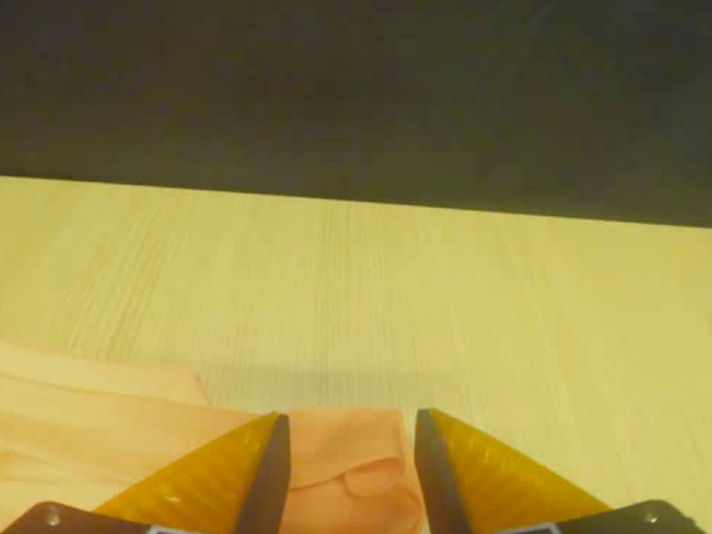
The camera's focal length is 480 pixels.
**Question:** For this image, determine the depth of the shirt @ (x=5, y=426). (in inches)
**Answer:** Approx. 6.5 inches

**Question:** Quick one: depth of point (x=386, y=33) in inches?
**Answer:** Approx. 10.2 inches

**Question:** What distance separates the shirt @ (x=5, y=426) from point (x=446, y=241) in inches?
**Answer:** Approx. 12.1 inches

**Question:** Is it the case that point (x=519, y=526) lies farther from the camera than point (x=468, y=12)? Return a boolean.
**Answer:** False

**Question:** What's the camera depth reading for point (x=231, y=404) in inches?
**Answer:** Approx. 8.3 inches

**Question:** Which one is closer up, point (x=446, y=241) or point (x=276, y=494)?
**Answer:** Point (x=276, y=494)

